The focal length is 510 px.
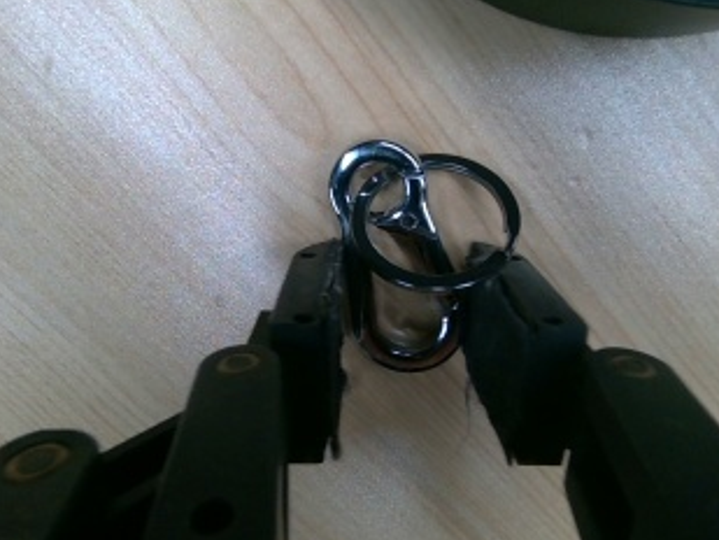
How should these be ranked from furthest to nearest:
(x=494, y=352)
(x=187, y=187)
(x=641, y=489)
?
(x=187, y=187) > (x=494, y=352) > (x=641, y=489)

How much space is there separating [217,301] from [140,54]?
0.167ft

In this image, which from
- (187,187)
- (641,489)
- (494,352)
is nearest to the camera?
(641,489)

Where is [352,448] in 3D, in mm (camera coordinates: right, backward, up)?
(-2, -120, -42)

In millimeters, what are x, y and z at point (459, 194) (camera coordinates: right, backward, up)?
(19, -98, 15)

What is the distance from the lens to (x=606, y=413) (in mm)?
61

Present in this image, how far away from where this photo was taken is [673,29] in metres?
0.082

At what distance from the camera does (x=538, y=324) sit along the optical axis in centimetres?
6.9

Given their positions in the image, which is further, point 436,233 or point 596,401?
point 436,233

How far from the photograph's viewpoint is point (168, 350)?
11.3 cm

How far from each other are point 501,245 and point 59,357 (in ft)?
0.329

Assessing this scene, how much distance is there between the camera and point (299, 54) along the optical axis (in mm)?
94

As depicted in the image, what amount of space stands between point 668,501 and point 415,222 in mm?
53

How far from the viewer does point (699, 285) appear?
10.7 centimetres

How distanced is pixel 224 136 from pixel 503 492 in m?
0.105

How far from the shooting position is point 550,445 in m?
0.076

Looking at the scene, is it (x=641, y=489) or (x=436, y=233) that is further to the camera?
(x=436, y=233)

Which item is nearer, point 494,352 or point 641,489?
point 641,489

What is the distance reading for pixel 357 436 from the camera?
0.119m

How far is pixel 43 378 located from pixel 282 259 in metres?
0.063

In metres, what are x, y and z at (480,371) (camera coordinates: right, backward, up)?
(0.021, -0.087, -0.017)

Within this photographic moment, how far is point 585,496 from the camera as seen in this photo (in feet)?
0.217

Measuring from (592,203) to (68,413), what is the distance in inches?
4.92
